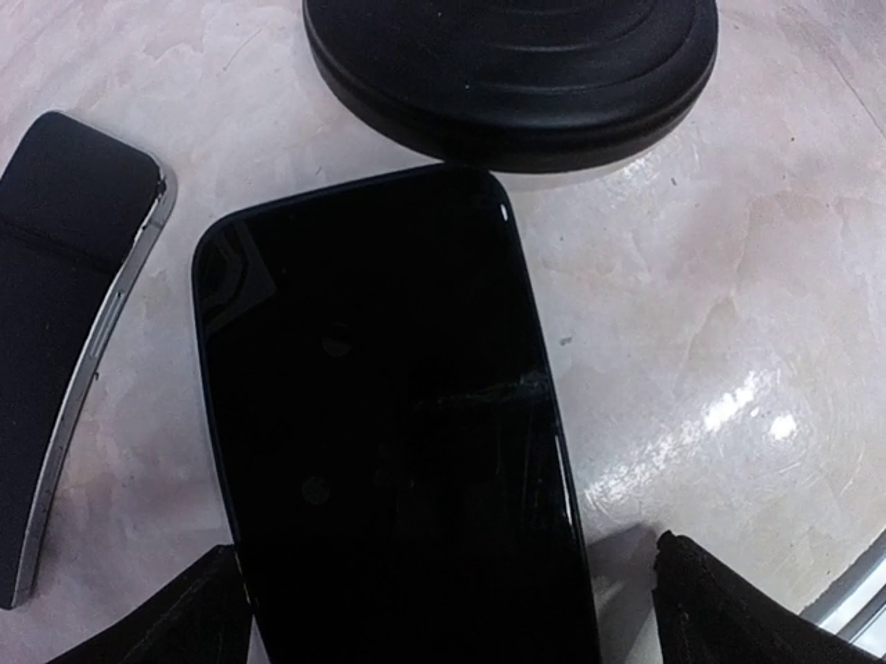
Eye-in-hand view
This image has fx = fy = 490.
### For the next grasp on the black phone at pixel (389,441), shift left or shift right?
I'd say left.

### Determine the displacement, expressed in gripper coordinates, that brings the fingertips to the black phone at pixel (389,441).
Move the gripper 1.2 centimetres left, 2.6 centimetres up and 1.3 centimetres forward.

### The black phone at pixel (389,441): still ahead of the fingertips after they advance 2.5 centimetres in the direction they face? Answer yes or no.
no

